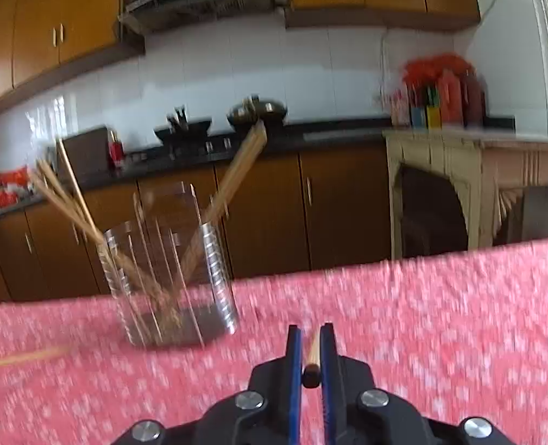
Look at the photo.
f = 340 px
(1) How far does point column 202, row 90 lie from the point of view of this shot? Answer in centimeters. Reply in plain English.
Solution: Looks like 190 centimetres.
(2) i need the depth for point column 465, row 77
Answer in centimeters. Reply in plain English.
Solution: 156 centimetres from the camera.
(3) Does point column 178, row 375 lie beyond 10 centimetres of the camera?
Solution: Yep.
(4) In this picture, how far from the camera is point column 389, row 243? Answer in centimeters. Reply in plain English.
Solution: 159 centimetres from the camera.
